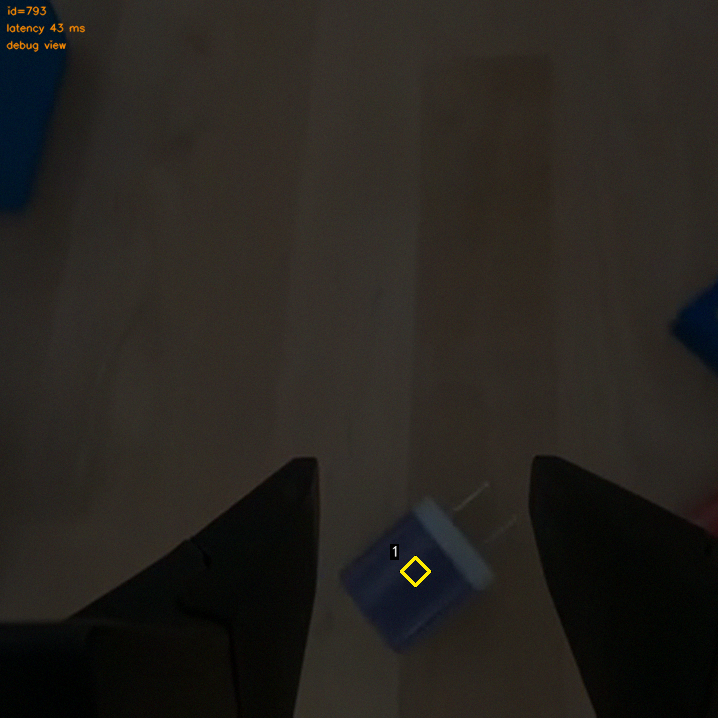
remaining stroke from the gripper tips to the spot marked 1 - 44 mm.
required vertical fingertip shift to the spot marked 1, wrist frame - 53 mm down.
